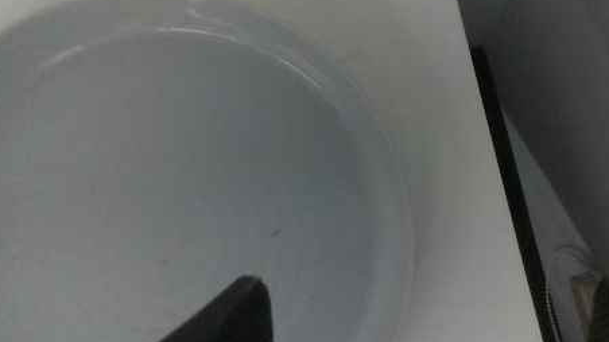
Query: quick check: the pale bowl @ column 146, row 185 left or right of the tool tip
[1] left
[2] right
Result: [1] left
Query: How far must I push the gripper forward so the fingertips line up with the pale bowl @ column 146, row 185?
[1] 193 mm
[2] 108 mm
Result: [2] 108 mm
